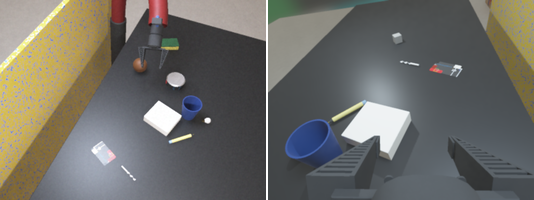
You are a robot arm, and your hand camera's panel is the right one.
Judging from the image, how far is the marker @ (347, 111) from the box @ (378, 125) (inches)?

Close to 4.7 inches.

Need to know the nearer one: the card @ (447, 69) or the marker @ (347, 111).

The marker is nearer the lens.

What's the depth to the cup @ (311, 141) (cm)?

Roughly 32.7 centimeters.

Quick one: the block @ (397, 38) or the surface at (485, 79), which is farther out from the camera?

That would be the block @ (397, 38).

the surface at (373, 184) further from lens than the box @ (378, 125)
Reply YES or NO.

NO

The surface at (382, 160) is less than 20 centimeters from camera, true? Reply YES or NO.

NO

